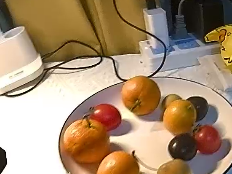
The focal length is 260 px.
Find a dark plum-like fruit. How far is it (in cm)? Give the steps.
Pixel: (183, 146)
Edge pixels: (168, 152), (196, 143)
Apparent size = √((196 − 168)² + (152 − 143)²) = 29 px
Real size ≈ 2.5 cm
Distance = focal length × real size / apparent size = 260 × 2.5 / 29 = 22.4 cm
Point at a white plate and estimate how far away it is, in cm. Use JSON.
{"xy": [230, 118], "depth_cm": 23.7}
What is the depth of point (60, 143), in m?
0.247
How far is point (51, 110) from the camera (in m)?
0.350
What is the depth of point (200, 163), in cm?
22.1
